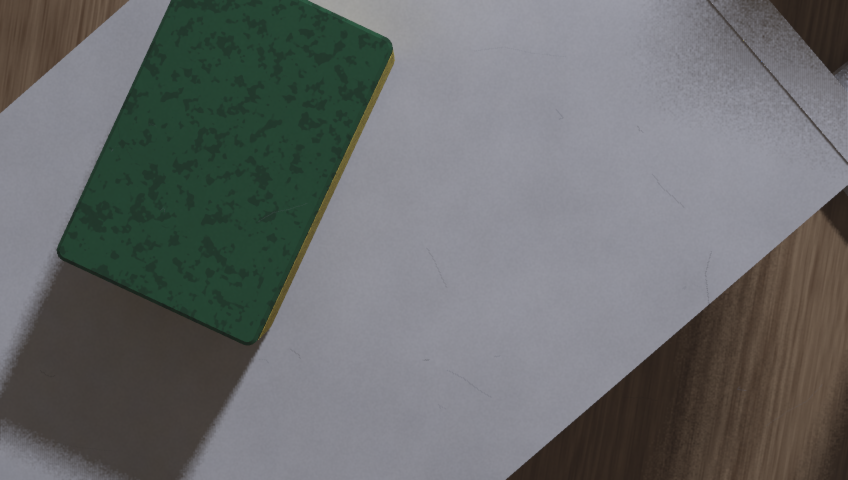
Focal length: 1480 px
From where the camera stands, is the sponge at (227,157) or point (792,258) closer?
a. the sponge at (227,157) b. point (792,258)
a. the sponge at (227,157)
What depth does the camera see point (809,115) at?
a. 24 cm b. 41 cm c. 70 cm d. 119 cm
b. 41 cm
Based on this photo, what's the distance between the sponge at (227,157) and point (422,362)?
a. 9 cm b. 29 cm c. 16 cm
a. 9 cm
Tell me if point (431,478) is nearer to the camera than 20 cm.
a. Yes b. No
b. No
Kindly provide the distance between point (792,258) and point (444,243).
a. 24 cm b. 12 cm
a. 24 cm
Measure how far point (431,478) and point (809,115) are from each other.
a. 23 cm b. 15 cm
b. 15 cm
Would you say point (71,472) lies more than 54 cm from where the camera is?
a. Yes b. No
b. No
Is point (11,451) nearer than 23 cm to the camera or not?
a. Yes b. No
b. No
